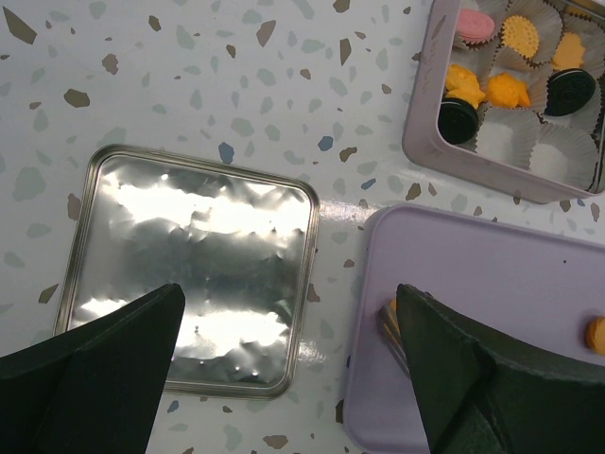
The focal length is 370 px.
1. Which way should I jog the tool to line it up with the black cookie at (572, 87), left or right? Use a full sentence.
To center on the black cookie at (572, 87), the arm must translate right.
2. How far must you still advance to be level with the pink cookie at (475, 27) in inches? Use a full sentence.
The approach depth from the fingertips to the pink cookie at (475, 27) is about 11.2 in.
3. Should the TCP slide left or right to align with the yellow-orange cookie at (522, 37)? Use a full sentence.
The yellow-orange cookie at (522, 37) lies to the gripper's right.
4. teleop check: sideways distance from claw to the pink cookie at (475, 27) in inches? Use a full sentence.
I need to move sideways to line up with the pink cookie at (475, 27), and the move is 6.5 in right.
